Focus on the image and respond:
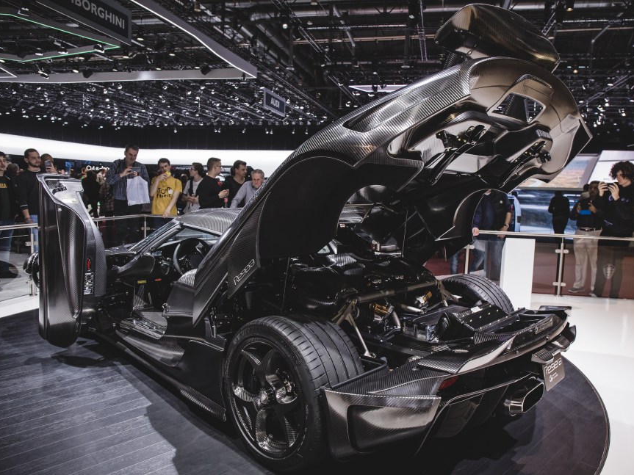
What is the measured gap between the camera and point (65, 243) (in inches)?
145

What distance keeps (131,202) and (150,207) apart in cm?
90

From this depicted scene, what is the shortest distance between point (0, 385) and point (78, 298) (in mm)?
833

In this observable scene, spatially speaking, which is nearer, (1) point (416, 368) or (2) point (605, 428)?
(1) point (416, 368)

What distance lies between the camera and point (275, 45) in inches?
507

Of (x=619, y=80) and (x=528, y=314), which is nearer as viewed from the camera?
(x=528, y=314)

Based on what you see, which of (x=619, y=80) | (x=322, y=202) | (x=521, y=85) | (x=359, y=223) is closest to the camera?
(x=521, y=85)

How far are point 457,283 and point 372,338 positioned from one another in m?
1.39

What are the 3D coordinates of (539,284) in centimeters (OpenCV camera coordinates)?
(346, 73, 699)

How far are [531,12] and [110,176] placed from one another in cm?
917

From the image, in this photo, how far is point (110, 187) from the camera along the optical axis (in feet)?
28.0

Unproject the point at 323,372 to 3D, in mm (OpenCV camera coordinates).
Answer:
(32, 658, 2186)

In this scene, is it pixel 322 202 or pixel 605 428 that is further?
pixel 605 428

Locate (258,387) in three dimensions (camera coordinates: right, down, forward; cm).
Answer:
(-34, 88, 263)

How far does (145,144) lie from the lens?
24.9 meters

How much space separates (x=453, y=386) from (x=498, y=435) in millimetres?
1003

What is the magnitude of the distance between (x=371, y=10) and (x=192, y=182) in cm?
569

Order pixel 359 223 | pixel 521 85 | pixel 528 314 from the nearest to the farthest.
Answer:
pixel 521 85 → pixel 528 314 → pixel 359 223

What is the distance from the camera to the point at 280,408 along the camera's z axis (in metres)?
2.34

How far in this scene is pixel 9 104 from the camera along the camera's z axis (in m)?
20.3

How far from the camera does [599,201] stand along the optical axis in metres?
7.07

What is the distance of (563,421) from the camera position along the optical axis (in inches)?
122

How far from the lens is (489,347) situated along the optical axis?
2.07 m
